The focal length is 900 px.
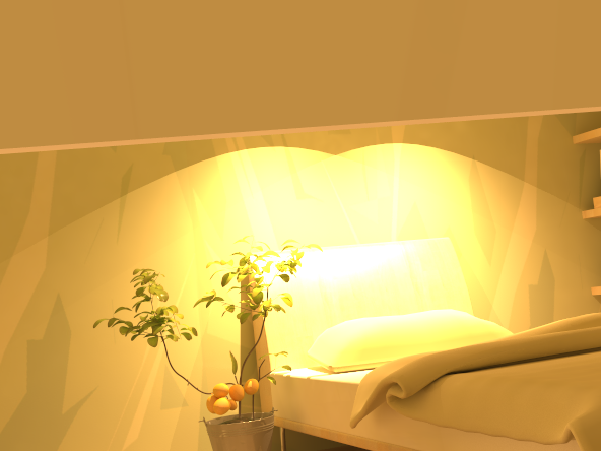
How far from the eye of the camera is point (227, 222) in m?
3.94

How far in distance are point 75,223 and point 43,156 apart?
0.98 feet

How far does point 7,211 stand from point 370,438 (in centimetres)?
173

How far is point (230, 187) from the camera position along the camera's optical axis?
3969 millimetres

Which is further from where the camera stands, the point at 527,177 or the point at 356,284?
the point at 527,177

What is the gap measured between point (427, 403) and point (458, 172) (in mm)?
2205

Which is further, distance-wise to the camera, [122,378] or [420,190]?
[420,190]

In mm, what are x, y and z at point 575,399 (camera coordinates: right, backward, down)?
(578, -1870, 366)

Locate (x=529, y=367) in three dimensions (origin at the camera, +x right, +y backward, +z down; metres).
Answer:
(0.63, -2.43, 0.39)

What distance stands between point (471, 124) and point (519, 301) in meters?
0.92

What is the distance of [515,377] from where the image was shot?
219 cm

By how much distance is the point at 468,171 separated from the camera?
4437mm

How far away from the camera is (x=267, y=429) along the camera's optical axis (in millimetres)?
3313

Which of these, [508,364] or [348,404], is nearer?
[508,364]

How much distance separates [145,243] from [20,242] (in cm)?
49

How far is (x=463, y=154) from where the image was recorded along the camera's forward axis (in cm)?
444

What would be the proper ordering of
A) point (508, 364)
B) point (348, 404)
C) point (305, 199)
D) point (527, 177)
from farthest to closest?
point (527, 177)
point (305, 199)
point (348, 404)
point (508, 364)

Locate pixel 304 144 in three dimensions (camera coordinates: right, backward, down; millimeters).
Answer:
(17, -4120, -369)

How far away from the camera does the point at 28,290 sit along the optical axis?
3611 millimetres

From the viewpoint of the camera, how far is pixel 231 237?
3945 mm

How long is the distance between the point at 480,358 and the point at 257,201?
1.74m

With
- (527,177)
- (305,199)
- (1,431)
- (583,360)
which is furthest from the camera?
(527,177)

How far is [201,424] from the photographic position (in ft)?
12.5
